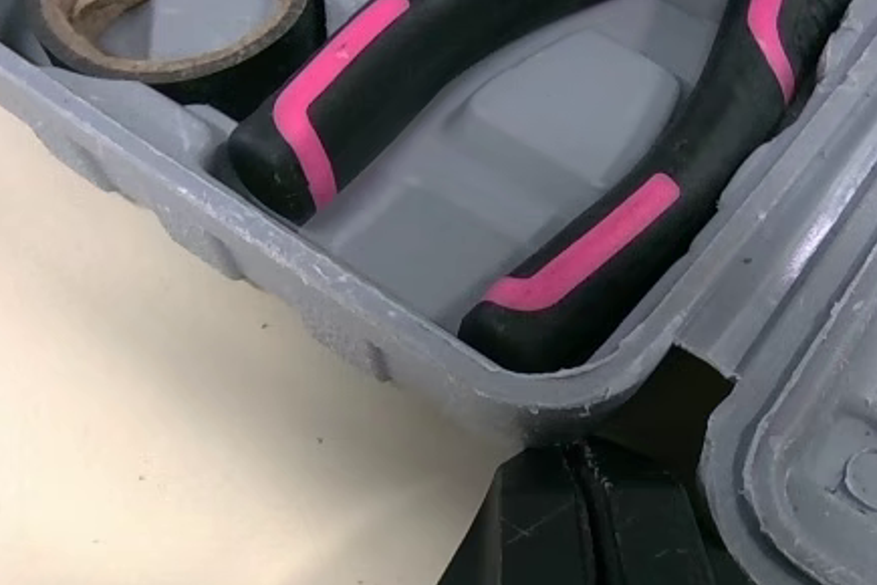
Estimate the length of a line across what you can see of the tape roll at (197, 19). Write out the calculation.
Real size ≈ 4.1 cm
Endpoints: (29, 19), (321, 19)
Apparent size = 321 - 29 = 292 px
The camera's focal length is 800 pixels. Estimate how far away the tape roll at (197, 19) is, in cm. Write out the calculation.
Depth = focal length · real size / apparent size = 800 · 4.1 / 292 = 11.2 cm
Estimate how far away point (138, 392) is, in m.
0.103
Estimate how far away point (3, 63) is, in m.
0.098
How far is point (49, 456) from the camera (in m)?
0.099
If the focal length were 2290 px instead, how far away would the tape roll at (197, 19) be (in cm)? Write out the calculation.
Depth = focal length · real size / apparent size = 2290 · 4.1 / 292 = 32.2 cm
